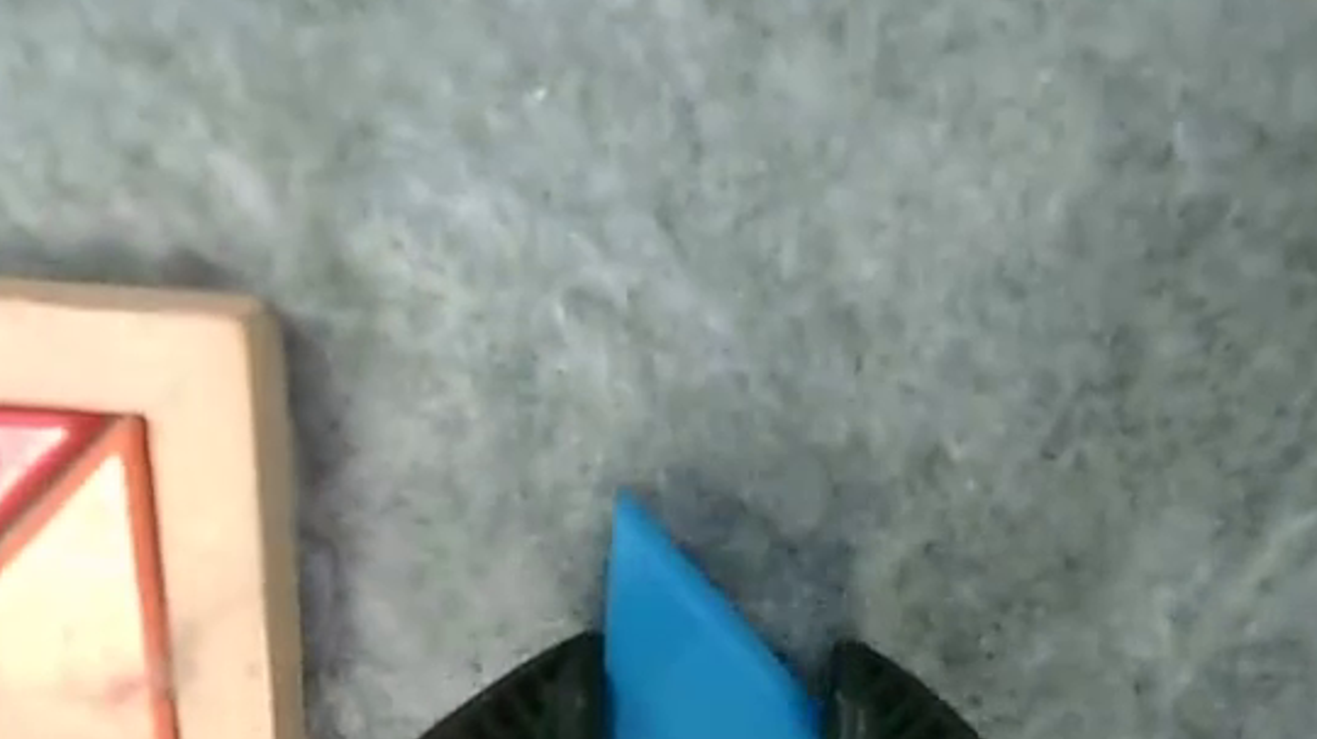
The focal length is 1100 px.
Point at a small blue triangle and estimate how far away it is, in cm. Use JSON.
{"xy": [693, 703], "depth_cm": 11.5}
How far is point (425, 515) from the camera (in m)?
0.12
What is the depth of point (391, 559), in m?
0.12
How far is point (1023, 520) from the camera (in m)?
0.12
